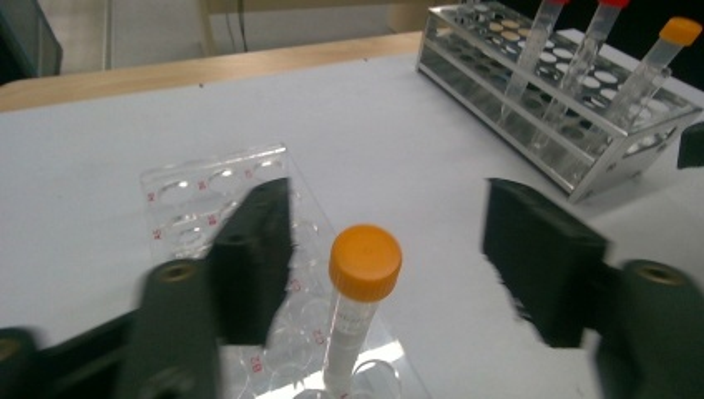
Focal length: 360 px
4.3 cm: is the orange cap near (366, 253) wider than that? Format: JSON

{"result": false}

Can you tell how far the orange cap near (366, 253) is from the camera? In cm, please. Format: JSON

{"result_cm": 10.3}

